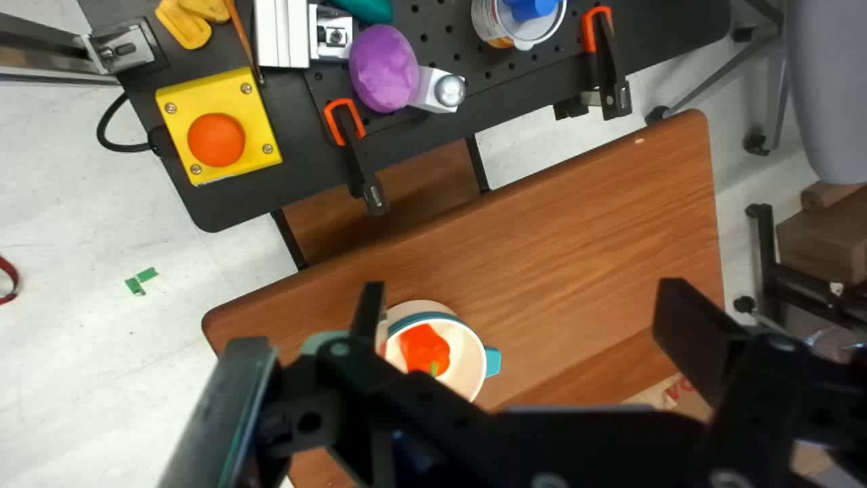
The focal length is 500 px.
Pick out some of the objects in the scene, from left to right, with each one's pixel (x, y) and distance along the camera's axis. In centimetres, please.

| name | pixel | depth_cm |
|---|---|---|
| yellow plastic object | [192, 31] | 40.6 |
| yellow plastic object | [235, 93] | 38.1 |
| black orange clamp | [341, 116] | 44.7 |
| purple plastic object | [383, 66] | 41.3 |
| orange bell pepper | [422, 349] | 50.4 |
| black pegboard | [441, 34] | 46.8 |
| white pot | [471, 362] | 52.7 |
| black orange clamp | [612, 93] | 52.4 |
| black pegboard | [649, 32] | 53.6 |
| gray office chair | [818, 45] | 80.5 |
| cardboard box | [829, 244] | 157.3 |

